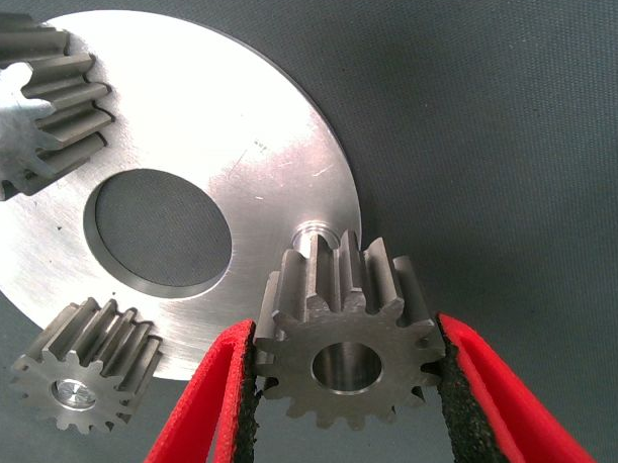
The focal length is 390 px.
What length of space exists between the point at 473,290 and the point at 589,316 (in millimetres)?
49

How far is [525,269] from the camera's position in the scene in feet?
0.460

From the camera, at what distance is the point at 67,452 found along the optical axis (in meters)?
0.200

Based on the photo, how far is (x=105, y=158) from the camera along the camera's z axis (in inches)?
4.65

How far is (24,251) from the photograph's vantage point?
0.135m

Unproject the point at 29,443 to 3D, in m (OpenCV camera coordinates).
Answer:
(-0.144, 0.110, 0.198)

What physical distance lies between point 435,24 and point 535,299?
105 millimetres

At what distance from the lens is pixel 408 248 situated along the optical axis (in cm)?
13.7

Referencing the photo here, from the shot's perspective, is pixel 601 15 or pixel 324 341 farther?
pixel 601 15

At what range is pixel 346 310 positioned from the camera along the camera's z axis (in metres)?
0.078

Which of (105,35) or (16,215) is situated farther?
(16,215)

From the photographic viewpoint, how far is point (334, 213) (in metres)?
0.125

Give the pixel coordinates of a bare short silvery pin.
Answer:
[311, 234]

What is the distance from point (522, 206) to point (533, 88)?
3.8 cm

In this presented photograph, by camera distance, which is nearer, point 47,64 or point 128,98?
point 47,64

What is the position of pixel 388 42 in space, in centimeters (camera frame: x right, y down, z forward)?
(2.2, -5.2, 10.7)

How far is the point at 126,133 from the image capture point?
4.51 inches

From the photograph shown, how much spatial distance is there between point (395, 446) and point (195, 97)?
7.22 inches
